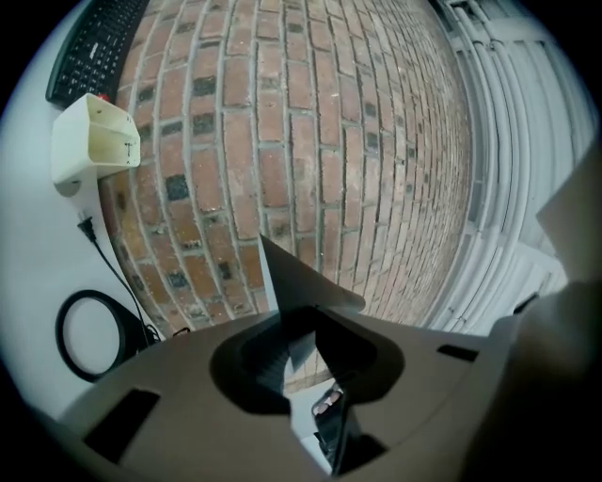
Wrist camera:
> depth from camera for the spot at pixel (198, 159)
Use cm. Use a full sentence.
The spot at pixel (198, 159) sits 18.3 centimeters from the camera.
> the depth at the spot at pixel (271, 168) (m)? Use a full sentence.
The spot at pixel (271, 168) has a depth from the camera of 0.231 meters.
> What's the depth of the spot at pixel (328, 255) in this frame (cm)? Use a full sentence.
In camera coordinates, the spot at pixel (328, 255) has a depth of 34.4 centimeters.
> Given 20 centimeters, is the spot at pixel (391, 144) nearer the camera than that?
no
